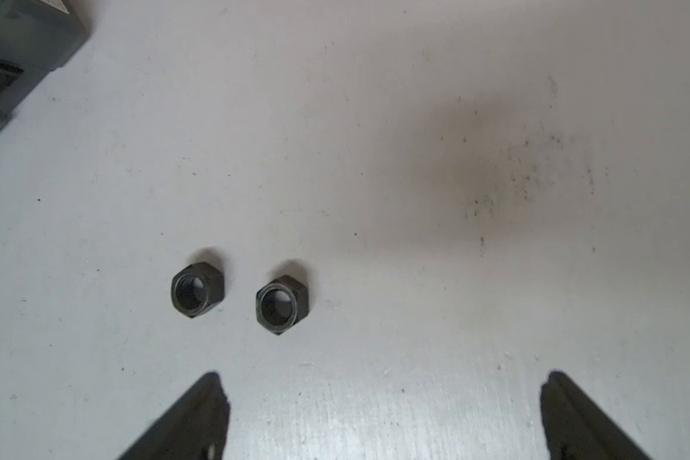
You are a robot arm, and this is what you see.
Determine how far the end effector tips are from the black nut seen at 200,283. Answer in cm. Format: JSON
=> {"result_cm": 13.3}
